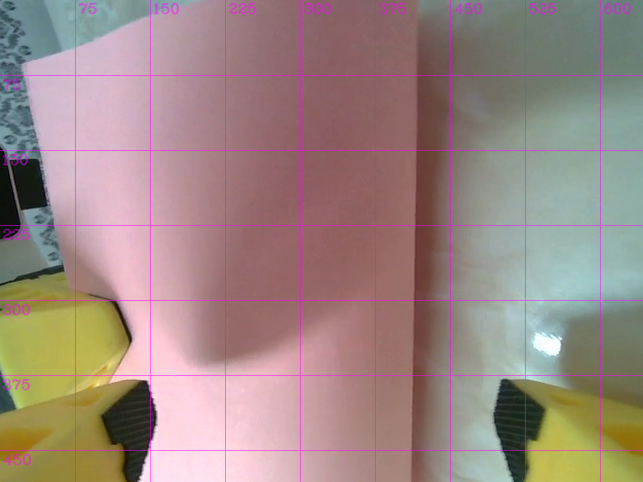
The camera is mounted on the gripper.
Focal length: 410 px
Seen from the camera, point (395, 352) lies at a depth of 11.5 cm.
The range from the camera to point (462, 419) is 12.5 cm.
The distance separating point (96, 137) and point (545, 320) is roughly 12.4 cm.
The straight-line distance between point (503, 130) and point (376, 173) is 2.9 cm.
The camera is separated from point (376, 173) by 9.8 cm.
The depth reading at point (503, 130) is 8.7 cm.
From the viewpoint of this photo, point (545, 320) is 9.2 cm away.
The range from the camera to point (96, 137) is 11.2 cm.
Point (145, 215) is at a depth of 10.9 cm.
